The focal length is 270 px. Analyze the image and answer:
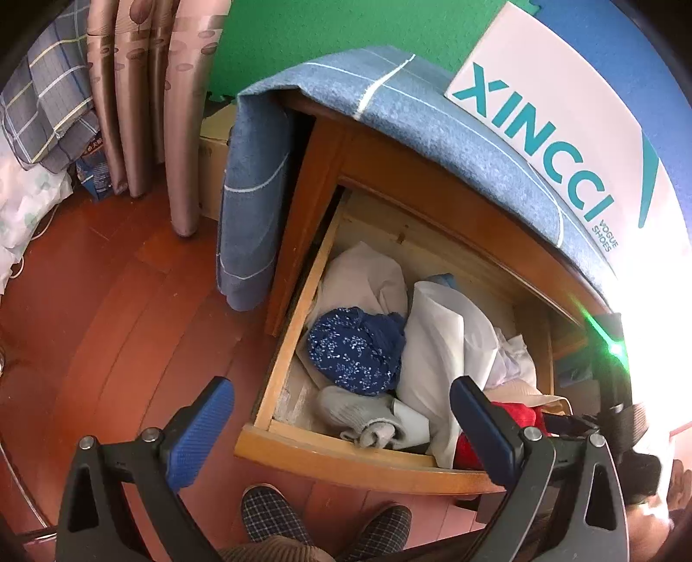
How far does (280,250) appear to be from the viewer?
298mm

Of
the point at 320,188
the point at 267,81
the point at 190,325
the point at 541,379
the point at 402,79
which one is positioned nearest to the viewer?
the point at 267,81

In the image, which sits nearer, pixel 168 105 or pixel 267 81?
pixel 267 81

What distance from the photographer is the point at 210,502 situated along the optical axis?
1.081 feet

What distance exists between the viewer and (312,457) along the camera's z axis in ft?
0.397

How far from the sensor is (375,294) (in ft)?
0.915

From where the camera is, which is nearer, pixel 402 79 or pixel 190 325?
pixel 402 79

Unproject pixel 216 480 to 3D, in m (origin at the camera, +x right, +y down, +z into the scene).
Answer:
(-0.231, 0.333, 0.356)

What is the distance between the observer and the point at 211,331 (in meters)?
0.477

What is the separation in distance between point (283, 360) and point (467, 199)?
190mm

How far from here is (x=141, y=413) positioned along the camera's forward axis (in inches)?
13.82

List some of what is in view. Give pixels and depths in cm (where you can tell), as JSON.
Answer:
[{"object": "grey sock", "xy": [359, 411], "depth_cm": 19.5}, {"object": "shoe box", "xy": [562, 108]}, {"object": "wooden drawer", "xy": [346, 458], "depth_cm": 12.7}]

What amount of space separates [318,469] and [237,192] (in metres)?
0.176

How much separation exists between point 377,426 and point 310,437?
0.171ft

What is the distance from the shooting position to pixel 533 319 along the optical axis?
0.382 metres

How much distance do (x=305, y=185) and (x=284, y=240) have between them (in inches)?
3.24

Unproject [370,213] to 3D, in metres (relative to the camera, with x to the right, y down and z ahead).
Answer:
(0.038, -0.120, 0.365)

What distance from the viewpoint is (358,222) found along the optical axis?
15.02 inches
